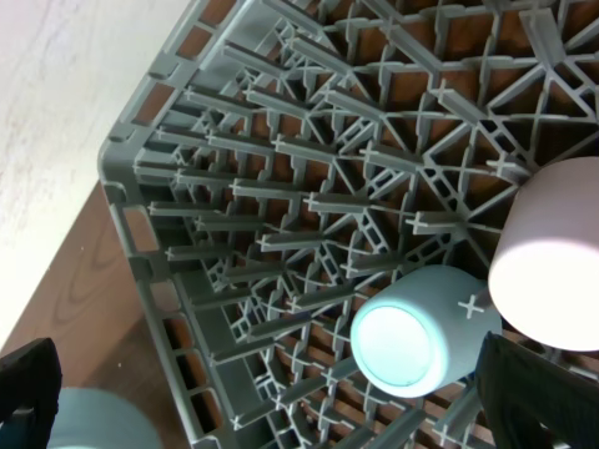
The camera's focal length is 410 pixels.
What's the camera's distance to the pink cup at pixel (584,255)? Measure in mm.
Answer: Approx. 163mm.
The pink cup at pixel (584,255), left or right of the fingertips, and how much? Measure in mm.
Answer: 127mm to the right.
